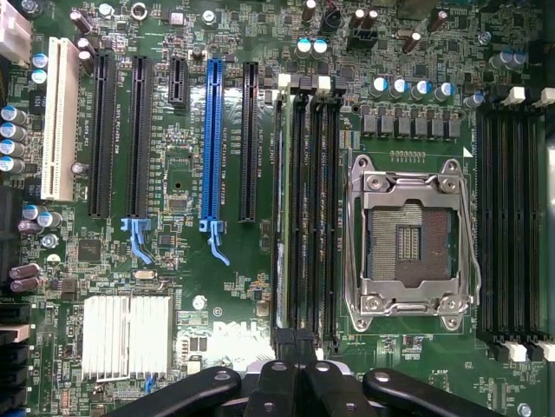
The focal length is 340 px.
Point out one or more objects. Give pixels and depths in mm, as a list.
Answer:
- white latch clips (286, 80): 183 mm
- ram (279, 209): 191 mm
- open CPU socket (412, 235): 202 mm

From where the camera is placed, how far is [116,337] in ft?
0.592

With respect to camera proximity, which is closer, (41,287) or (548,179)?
(41,287)

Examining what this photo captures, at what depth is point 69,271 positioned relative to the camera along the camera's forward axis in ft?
0.618

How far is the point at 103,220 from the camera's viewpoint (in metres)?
0.191

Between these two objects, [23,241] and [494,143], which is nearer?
[23,241]

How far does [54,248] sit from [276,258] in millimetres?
124

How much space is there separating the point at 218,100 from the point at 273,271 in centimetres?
10.2

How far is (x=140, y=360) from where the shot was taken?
0.181 metres

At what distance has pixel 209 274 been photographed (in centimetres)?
19.4

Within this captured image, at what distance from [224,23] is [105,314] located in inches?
7.02

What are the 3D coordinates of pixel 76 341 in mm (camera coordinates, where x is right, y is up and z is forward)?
(-111, -72, 187)

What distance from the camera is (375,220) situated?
200mm

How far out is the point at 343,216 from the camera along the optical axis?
0.658 ft

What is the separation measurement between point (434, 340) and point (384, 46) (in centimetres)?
18.1

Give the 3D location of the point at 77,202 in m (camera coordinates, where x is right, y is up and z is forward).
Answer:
(-0.112, 0.005, 0.191)

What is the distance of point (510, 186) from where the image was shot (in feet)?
0.680

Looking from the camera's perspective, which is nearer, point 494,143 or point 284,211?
point 284,211
